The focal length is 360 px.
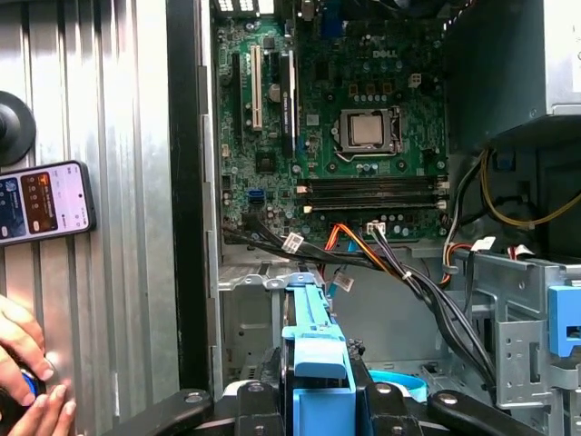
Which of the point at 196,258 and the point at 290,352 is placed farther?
the point at 196,258

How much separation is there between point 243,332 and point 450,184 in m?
0.283

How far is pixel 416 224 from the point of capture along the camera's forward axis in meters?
0.390

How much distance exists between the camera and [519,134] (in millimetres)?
315

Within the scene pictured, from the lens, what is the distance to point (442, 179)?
378 mm

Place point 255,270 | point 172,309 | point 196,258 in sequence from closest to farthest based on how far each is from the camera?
point 196,258
point 255,270
point 172,309

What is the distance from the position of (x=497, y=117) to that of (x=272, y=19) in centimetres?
24.8

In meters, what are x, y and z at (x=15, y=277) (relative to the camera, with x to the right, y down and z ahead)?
(-0.308, 0.062, 0.398)

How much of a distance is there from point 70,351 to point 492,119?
49.5 cm

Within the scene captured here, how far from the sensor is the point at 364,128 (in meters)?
0.382

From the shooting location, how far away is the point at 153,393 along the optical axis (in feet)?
1.330

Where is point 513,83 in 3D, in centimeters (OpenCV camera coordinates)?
(17.8, -11.1, 28.3)

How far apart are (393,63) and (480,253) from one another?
0.219m

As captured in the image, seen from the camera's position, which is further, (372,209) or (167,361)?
(167,361)

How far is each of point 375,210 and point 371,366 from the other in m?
0.177

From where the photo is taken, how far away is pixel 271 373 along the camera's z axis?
12.6 centimetres

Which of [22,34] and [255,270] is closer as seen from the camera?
[255,270]

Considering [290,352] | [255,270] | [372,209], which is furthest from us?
[372,209]

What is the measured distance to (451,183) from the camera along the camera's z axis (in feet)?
1.302

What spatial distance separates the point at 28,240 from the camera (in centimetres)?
38.7

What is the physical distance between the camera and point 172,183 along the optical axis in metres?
0.228

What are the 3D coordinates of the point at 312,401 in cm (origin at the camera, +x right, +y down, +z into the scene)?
(0.7, 5.6, 11.2)

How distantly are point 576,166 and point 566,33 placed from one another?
151 millimetres
